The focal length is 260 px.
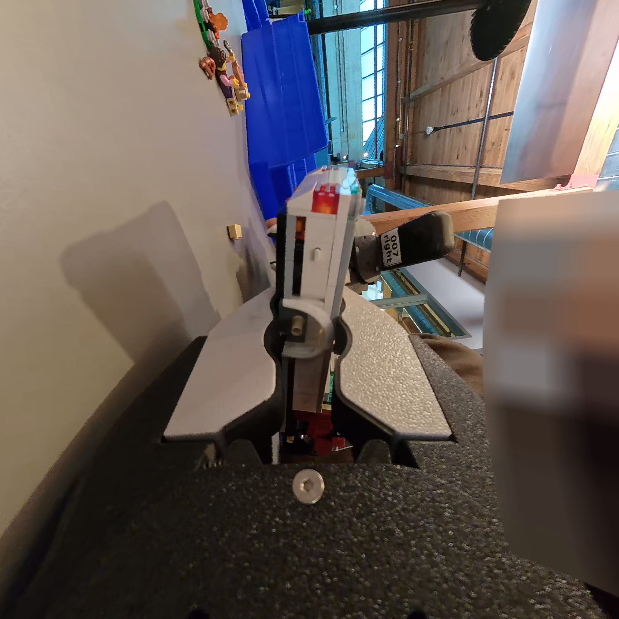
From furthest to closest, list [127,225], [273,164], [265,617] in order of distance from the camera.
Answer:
1. [273,164]
2. [127,225]
3. [265,617]

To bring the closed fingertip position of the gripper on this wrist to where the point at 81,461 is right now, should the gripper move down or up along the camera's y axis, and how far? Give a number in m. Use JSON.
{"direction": "down", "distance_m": 0.048}

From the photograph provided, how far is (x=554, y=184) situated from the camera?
7.293 ft

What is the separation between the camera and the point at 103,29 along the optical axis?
94 millimetres

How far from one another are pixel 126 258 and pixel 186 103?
13.0 centimetres

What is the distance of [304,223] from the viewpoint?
8.6 cm

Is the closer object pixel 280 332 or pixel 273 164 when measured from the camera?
pixel 280 332

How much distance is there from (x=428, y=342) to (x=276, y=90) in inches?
16.79

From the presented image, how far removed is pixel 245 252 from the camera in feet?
0.850

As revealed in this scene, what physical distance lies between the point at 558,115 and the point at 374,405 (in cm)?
267.4

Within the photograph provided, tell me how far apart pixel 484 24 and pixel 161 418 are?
1995 mm

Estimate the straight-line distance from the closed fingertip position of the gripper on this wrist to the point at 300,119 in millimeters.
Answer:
307

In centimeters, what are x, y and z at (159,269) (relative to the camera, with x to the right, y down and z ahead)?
(-6.3, -1.7, 10.9)

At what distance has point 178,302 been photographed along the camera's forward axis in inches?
4.74

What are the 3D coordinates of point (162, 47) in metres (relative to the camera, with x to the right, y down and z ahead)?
(-0.078, -0.139, 0.138)

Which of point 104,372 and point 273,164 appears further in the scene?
point 273,164

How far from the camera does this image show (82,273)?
0.072 m

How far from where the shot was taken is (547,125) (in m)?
1.748

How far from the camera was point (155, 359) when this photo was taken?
0.323ft

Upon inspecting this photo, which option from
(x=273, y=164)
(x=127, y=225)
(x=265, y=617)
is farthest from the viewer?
(x=273, y=164)

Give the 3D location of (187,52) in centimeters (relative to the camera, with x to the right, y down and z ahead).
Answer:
(-8.2, -17.1, 17.3)

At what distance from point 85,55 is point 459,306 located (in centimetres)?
353.2

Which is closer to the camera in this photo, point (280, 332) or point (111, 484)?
point (111, 484)

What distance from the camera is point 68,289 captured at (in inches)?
2.67

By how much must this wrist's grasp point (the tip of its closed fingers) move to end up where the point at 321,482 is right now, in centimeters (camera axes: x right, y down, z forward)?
(0.3, 4.3, -9.3)

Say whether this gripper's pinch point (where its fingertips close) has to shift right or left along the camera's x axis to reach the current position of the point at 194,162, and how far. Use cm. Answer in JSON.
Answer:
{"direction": "left", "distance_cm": 7.0}

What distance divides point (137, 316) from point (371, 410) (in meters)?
0.084
